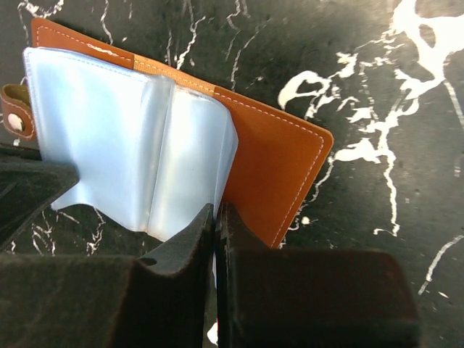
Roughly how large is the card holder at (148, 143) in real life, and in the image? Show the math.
Real span: about 10.2 cm
Opposite edges: (35, 121), (227, 176)
Span in the image = sqrt((227 - 35)^2 + (176 - 121)^2) = 200 px
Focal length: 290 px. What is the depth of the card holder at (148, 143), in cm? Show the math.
Depth = focal length * real span / span in the image = 290 * 10.2 / 200 = 14.8 cm
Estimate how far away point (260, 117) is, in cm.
12.9
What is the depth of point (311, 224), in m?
0.150
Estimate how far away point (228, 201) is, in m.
0.151
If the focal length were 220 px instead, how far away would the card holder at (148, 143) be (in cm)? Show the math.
Depth = focal length * real span / span in the image = 220 * 10.2 / 200 = 11.2 cm
